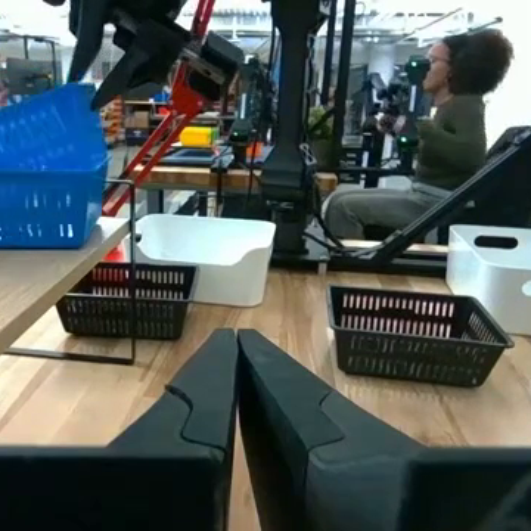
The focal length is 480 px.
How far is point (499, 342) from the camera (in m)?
0.424
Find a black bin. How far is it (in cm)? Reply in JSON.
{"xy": [427, 338], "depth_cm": 42.6}
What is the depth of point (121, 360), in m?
0.483
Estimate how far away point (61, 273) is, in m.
0.309
